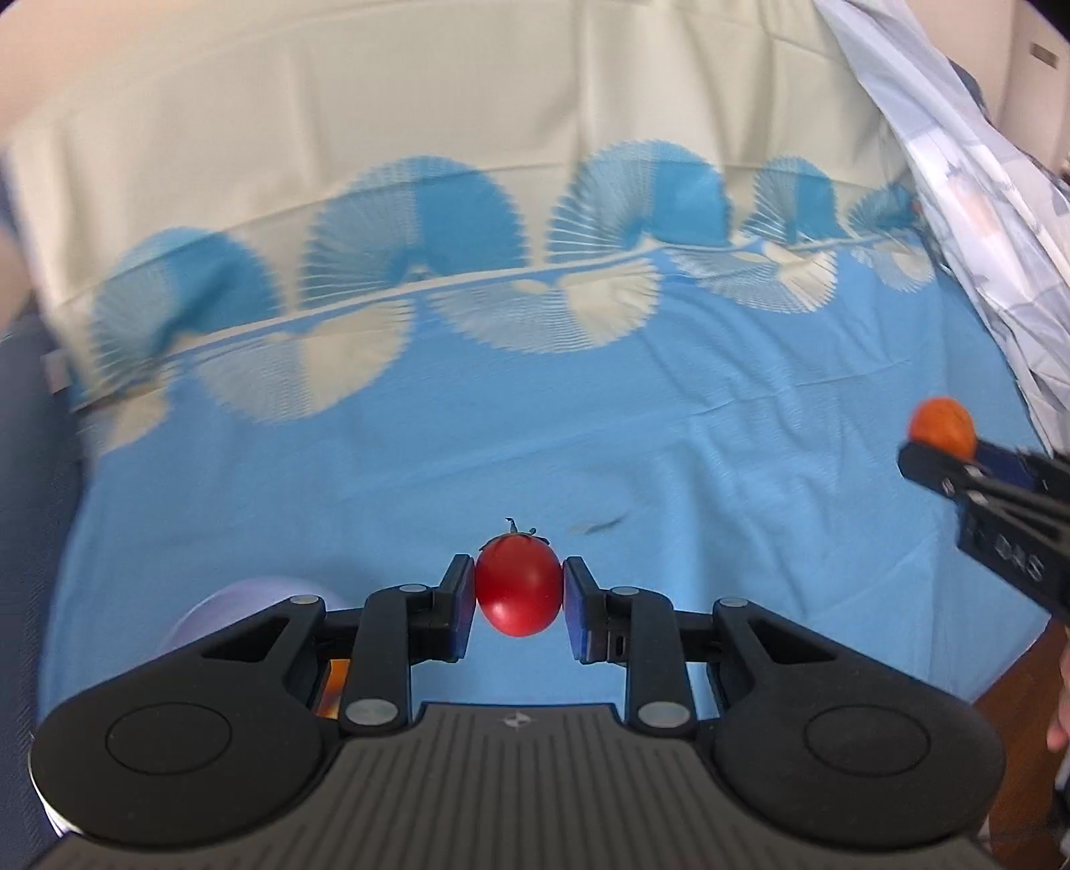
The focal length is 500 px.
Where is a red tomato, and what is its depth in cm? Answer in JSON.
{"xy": [518, 569], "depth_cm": 14.0}
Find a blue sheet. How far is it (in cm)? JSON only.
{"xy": [711, 448], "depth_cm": 41.4}
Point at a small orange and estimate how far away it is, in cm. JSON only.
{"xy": [941, 424], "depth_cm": 18.2}
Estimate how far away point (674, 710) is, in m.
0.061
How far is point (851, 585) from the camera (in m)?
0.321
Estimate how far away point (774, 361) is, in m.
0.478
